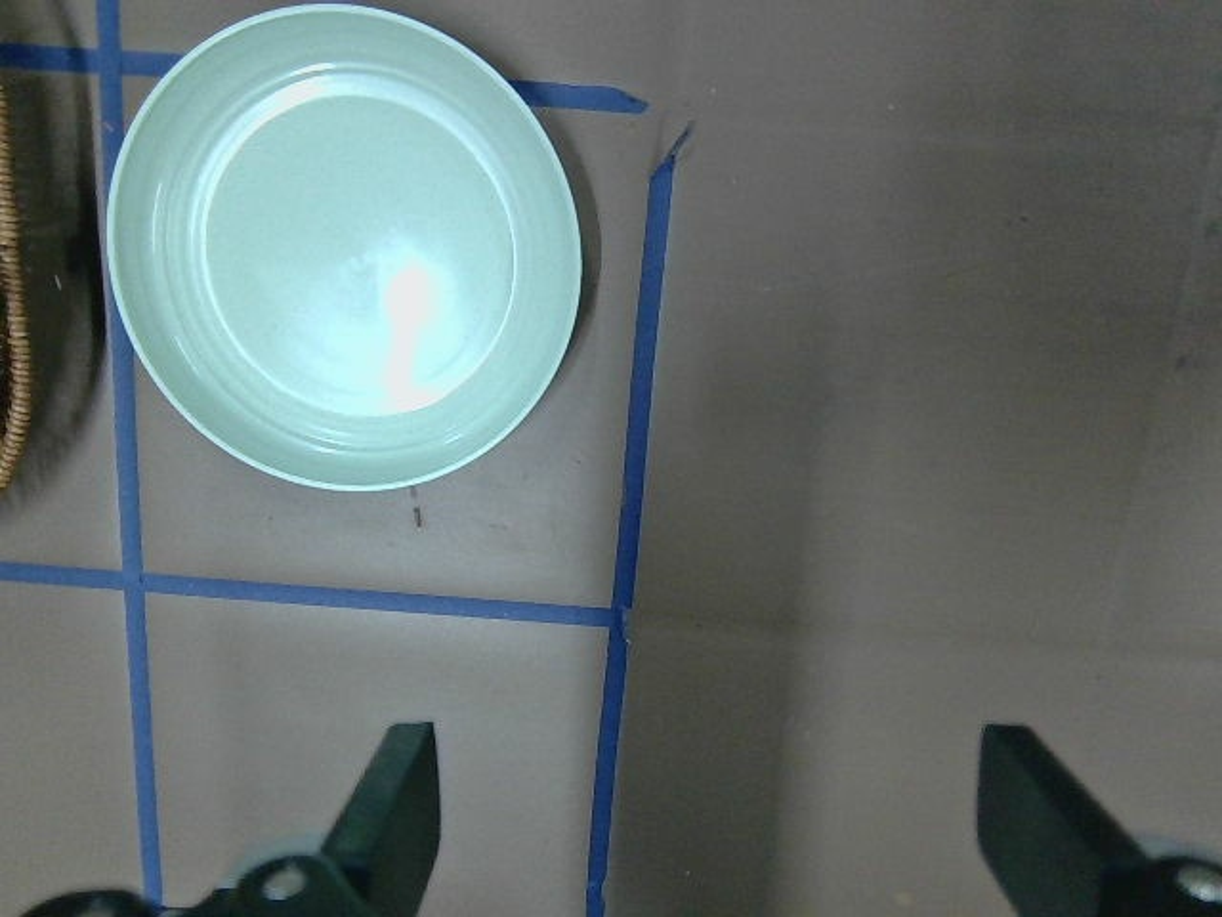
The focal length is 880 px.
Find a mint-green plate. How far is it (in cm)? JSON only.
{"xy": [346, 249], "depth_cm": 39.1}
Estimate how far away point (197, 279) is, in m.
0.389
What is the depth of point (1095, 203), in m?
0.391
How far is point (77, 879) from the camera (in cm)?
46.9
